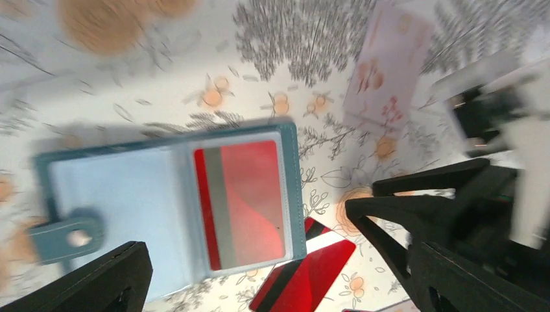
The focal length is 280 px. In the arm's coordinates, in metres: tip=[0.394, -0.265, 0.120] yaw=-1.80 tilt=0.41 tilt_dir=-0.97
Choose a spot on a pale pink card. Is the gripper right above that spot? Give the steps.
Pale pink card: pixel (382, 84)
Where the gripper would land: (240, 188)
Gap right in the picture ≈ 0.111 m
Gap up in the picture ≈ 0.069 m
Picture right, in the arm's axes = (cos(yaw), sin(yaw)) = (cos(-1.80), sin(-1.80)) = (-0.227, -0.974)
Picture up, in the arm's axes = (-sin(yaw), cos(yaw)) = (0.974, -0.227)
Move = gap right * picture right + gap up * picture up = 0.111 * (-0.227, -0.974) + 0.069 * (0.974, -0.227) = (0.042, -0.124) m
Target = tip + move = (0.394, -0.265) + (0.042, -0.124) = (0.436, -0.389) m
Distance to move = sqrt(0.042^2 + (-0.124)^2) = 0.131 m
Lined up (within 0.02 m)? 0.131 >= 0.02, so no
